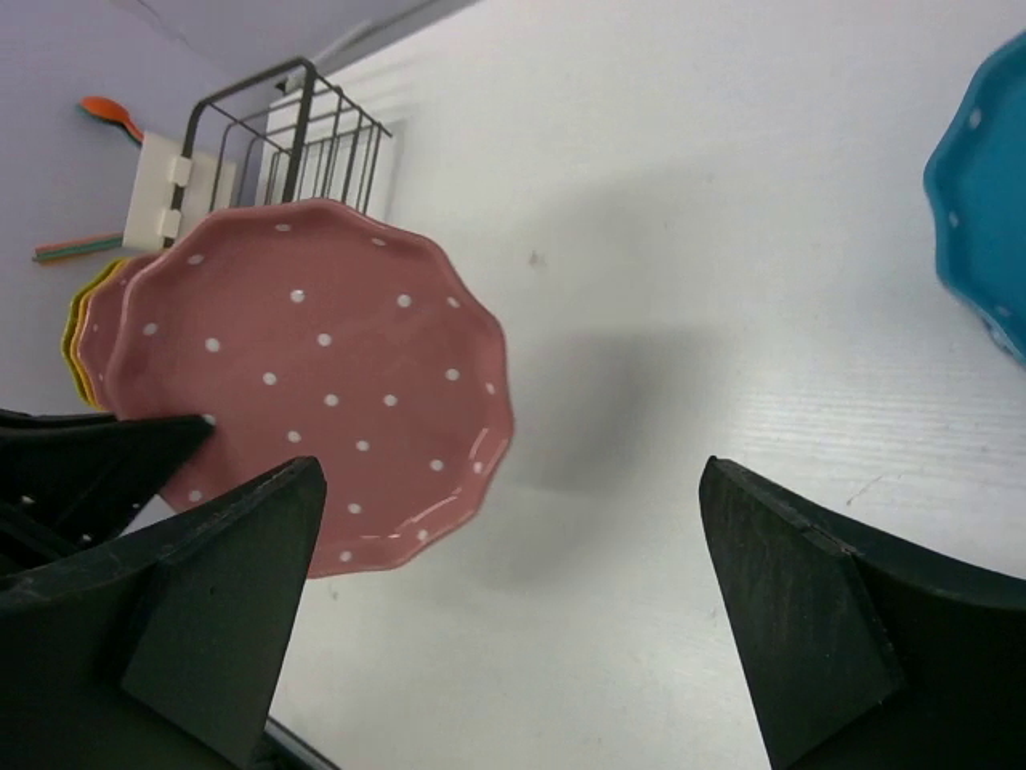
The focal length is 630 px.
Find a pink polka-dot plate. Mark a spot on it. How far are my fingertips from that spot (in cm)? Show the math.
Where the fingertips would meet: pixel (507, 471), depth: about 14.9 cm
Pink polka-dot plate: pixel (321, 377), depth: about 31.8 cm
Ahead = object depth - fingertip depth = 31.8 - 14.9 = 16.9 cm
Right of the fingertips: about -9.4 cm
Down from the fingertips: about -2.3 cm
Total distance = sqrt(ahead^2 + right^2 + down^2) = sqrt(16.9^2 + (-9.4)^2 + (-2.3)^2) = 19.5 cm
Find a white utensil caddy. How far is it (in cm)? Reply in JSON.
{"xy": [161, 185], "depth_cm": 67.7}
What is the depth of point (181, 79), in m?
0.766
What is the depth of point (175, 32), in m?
0.755
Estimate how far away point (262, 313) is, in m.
0.309
